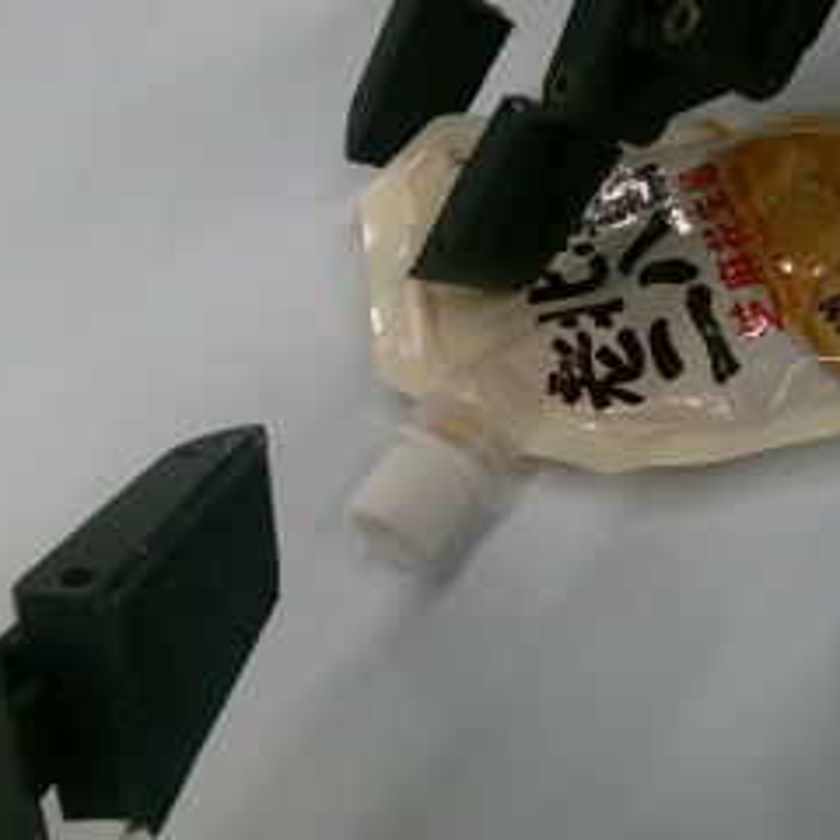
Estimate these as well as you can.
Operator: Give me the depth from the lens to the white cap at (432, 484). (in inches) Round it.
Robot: about 5 in
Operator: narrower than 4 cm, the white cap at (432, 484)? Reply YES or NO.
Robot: YES
